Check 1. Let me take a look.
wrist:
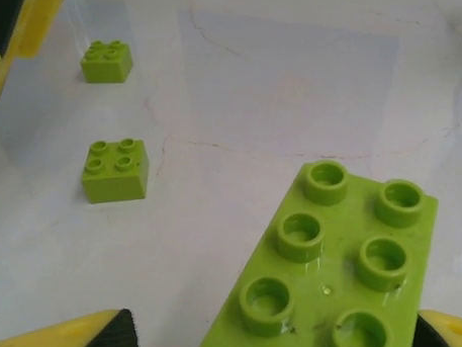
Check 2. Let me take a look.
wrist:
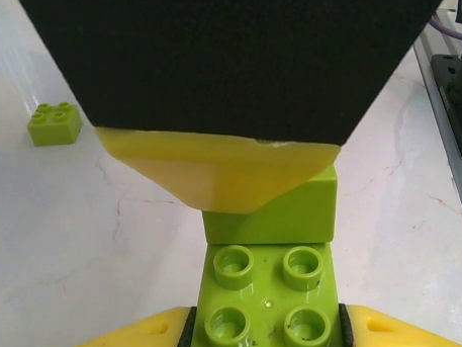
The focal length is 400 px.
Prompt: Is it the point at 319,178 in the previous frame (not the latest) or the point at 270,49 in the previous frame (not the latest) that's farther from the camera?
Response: the point at 270,49 in the previous frame (not the latest)

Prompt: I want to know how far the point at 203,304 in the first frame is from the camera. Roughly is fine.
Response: about 18cm

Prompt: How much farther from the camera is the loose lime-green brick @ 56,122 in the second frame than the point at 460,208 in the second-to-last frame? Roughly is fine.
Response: 11cm

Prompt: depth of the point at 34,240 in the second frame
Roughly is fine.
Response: about 25cm

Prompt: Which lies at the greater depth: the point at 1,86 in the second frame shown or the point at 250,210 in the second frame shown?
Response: the point at 1,86 in the second frame shown

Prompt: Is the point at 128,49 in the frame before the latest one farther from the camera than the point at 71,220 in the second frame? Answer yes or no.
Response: yes

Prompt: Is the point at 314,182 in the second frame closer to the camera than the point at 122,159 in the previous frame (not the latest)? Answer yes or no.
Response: yes

